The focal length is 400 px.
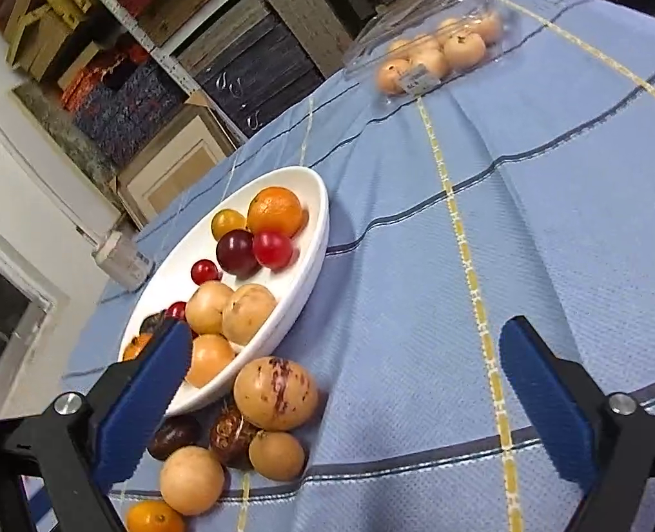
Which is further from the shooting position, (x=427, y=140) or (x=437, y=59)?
(x=437, y=59)

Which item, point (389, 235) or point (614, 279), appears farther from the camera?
point (389, 235)

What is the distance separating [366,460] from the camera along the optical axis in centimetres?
17.3

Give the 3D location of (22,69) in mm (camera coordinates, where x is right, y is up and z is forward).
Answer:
(-1484, 863, 1295)

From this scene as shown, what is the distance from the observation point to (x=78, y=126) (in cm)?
152.8

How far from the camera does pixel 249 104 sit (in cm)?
139.2

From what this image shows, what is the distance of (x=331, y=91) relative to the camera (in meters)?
0.56

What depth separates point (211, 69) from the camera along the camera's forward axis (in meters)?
1.30

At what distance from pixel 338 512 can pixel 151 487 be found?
0.598ft

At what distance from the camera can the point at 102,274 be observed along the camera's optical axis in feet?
4.95

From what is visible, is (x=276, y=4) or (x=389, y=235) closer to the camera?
(x=389, y=235)

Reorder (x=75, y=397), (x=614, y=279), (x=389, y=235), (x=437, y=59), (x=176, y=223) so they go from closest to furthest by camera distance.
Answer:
(x=75, y=397) < (x=614, y=279) < (x=389, y=235) < (x=437, y=59) < (x=176, y=223)

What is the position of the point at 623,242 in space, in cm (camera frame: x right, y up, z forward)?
(13.6, 0.6, 14.5)

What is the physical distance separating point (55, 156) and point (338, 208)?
5.510 ft

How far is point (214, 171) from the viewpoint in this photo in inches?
27.63

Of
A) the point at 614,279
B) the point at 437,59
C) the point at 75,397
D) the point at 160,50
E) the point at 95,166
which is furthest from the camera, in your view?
the point at 95,166

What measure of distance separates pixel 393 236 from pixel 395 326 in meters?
0.07

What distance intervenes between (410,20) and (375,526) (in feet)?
1.42

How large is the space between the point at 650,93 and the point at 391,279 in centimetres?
20.9

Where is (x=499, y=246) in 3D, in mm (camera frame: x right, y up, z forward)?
(92, 9, 199)

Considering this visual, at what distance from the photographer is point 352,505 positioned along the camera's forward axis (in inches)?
6.35

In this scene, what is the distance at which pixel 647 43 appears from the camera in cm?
18.3

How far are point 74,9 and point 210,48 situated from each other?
70.1 centimetres
